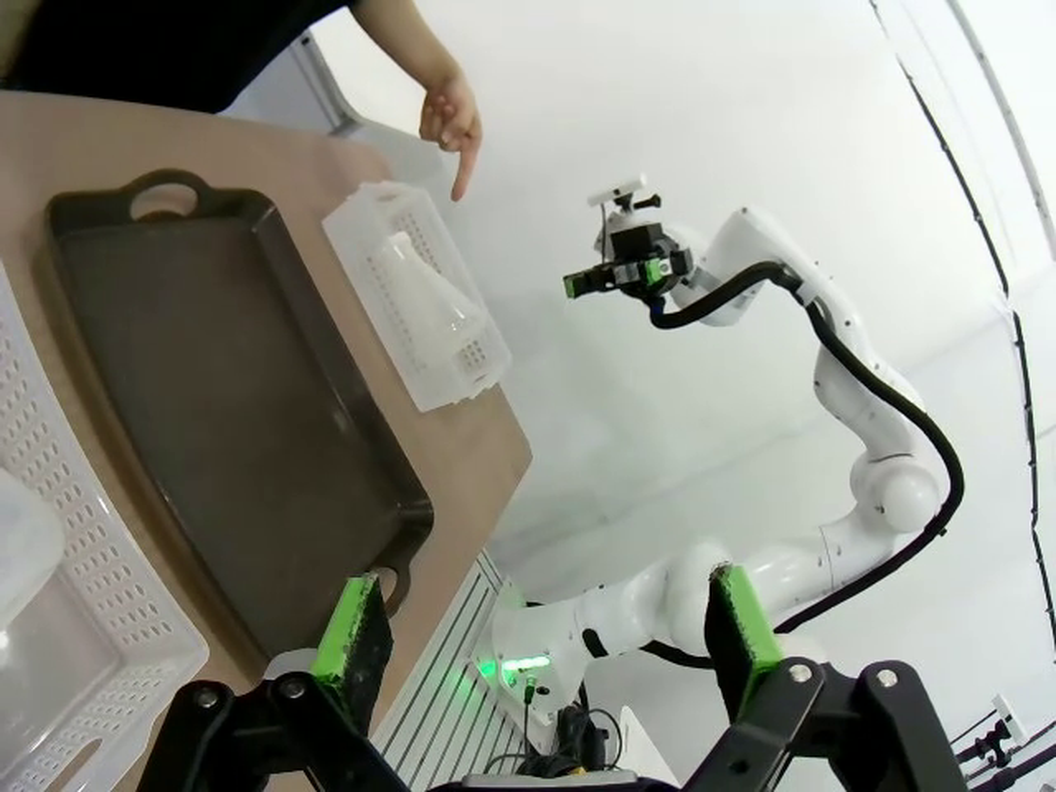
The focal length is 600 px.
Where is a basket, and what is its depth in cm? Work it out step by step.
Pixel: (375, 223)
Endpoints: (363, 185), (471, 397)
Size in pixels = sqrt((471 - 363)**2 + (397 - 185)**2) = 238 px
Physical size ~ 28.0 cm
Depth = focal length * physical size / size in pixels = 600 * 28.0 / 238 = 70.6 cm
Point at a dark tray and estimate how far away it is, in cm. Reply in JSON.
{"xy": [258, 433], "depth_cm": 45.1}
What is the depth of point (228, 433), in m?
0.421
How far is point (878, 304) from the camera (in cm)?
133.7
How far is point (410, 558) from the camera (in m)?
0.533
